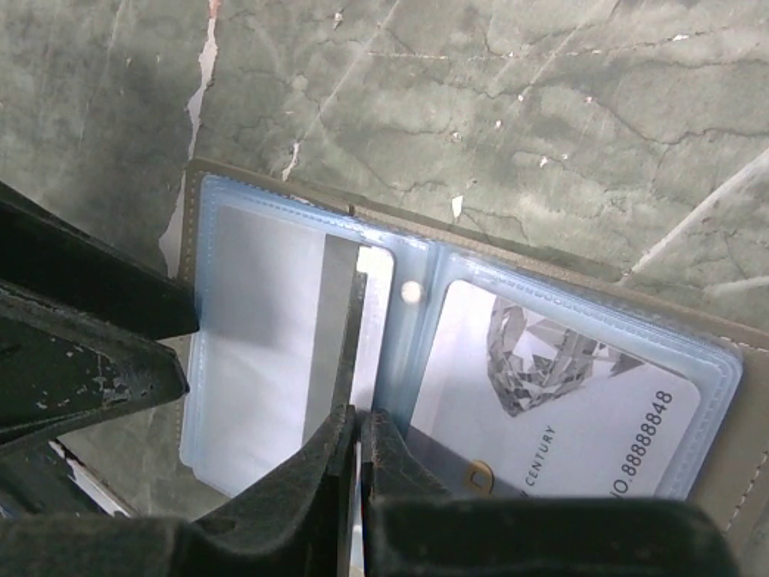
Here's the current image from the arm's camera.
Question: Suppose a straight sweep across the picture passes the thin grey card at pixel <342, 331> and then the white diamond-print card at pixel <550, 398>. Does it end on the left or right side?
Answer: Right

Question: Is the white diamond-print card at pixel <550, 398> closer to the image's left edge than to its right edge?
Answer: No

